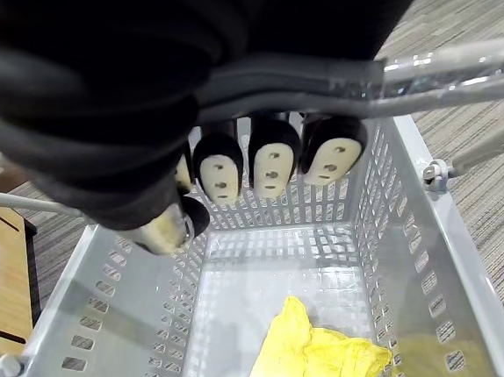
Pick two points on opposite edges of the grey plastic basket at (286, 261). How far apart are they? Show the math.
True size ~ 24.1 cm
Edge pixels: (69, 261), (480, 261)
Size in the image = 480 - 69 = 411 px
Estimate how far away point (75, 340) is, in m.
0.182
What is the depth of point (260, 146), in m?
0.084
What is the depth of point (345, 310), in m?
0.312
